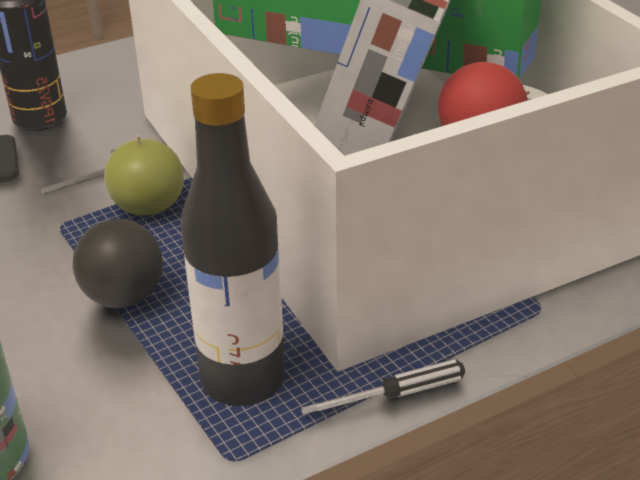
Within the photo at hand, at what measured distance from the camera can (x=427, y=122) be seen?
97.8 cm

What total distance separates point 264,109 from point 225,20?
0.238m

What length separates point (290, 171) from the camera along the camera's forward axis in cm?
68.6

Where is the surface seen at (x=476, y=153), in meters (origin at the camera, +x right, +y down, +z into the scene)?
(0.102, -0.056, 0.666)

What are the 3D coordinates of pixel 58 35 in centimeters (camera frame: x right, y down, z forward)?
(-67.6, -52.8, 264.1)

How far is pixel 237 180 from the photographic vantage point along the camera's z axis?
60.2cm

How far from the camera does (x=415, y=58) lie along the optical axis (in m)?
0.709

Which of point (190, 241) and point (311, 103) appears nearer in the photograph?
point (190, 241)

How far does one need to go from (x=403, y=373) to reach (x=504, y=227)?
12.6cm

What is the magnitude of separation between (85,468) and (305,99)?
478 millimetres

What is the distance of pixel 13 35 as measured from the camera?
36.27 inches

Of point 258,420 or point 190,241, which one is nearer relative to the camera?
point 190,241

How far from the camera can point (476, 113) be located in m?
0.711

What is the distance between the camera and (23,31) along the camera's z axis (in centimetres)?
92.1

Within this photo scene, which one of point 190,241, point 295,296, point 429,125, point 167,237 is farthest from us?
point 429,125

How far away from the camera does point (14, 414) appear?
637mm

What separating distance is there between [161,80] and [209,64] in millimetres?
148
